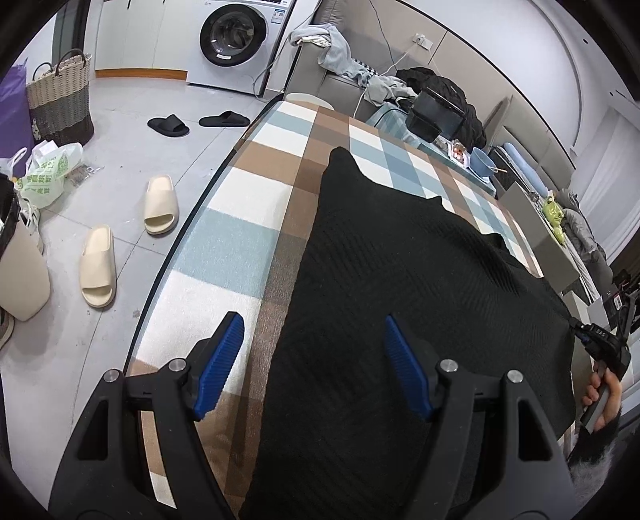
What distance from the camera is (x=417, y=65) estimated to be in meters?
1.593

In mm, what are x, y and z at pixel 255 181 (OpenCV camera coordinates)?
(-55, -68, 229)

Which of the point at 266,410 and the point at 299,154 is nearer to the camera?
the point at 266,410

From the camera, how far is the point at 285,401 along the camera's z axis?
0.113 m

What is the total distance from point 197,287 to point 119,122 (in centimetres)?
146.3

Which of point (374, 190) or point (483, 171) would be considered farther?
point (483, 171)

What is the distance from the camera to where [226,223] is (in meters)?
0.187

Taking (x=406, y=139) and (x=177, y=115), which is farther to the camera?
(x=177, y=115)

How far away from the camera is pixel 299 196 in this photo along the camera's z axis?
0.237 meters

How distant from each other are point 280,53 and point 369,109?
72.0 cm

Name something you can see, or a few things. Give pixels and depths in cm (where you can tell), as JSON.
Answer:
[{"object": "checked tablecloth", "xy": [248, 223], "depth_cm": 19.4}, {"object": "washing machine", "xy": [236, 38]}]

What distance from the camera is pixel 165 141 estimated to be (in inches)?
36.46

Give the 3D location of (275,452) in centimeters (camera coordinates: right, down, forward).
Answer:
(-1.9, 10.3, 9.4)

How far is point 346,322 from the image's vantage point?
0.145 meters

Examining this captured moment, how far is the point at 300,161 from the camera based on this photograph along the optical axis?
0.914 ft

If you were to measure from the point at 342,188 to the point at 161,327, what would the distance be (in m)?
0.185

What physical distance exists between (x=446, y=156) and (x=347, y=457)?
3.704 ft

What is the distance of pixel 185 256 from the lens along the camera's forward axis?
15.7 centimetres
